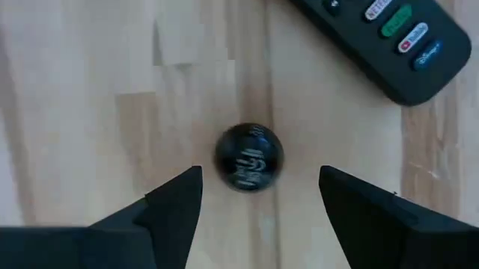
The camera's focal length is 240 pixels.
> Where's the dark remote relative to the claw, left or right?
right
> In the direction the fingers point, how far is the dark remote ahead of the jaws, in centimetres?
2.1
